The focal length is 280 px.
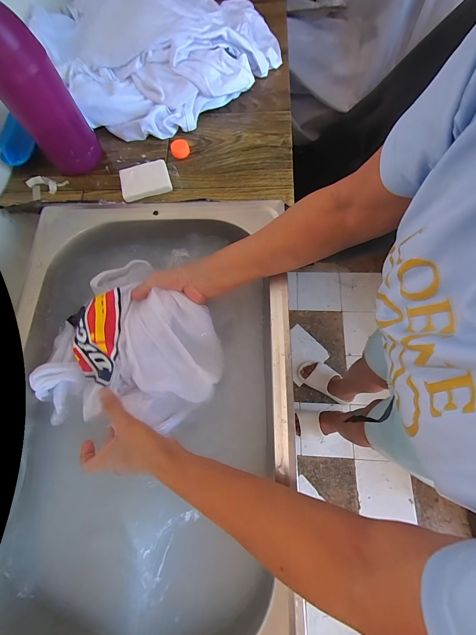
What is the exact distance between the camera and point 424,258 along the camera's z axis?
0.195 m

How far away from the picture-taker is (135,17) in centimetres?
48.1

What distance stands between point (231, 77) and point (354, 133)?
1.704ft

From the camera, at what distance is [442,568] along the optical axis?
6.01 inches

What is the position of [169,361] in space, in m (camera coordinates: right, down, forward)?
(-0.099, 0.063, 0.400)

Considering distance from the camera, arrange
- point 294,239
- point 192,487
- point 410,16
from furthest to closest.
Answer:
point 410,16, point 294,239, point 192,487

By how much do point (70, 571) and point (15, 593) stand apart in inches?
2.37

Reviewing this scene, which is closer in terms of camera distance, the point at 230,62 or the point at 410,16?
the point at 230,62

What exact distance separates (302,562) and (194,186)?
0.500m

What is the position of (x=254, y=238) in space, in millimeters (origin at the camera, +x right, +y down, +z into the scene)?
(22, -106, 372)

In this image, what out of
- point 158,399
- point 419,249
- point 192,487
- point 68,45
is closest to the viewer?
point 419,249

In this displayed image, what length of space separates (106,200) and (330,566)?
54.5 cm

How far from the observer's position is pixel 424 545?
0.204m

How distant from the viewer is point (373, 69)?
35.91 inches

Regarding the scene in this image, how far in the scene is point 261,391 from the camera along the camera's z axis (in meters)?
0.417

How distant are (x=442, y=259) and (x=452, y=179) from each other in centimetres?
4.9

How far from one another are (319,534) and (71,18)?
3.200ft

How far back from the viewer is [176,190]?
1.506ft

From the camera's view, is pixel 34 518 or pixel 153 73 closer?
pixel 34 518

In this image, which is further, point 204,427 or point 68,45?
point 68,45

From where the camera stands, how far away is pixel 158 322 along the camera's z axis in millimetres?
400

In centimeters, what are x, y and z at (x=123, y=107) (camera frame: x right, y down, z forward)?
(-19.9, -36.5, 48.1)

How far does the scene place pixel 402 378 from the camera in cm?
23.6
